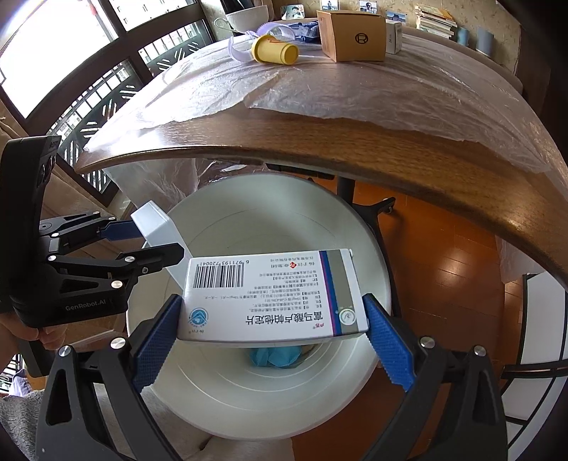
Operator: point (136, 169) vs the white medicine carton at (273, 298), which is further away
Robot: point (136, 169)
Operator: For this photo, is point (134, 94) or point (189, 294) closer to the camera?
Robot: point (189, 294)
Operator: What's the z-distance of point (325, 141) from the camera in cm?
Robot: about 10.9cm
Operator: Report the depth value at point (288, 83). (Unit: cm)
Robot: about 14.8cm
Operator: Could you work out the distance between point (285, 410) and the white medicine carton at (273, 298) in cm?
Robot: about 15.5cm
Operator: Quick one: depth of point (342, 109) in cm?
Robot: about 11.8cm
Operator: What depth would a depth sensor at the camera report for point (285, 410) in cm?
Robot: about 17.0cm
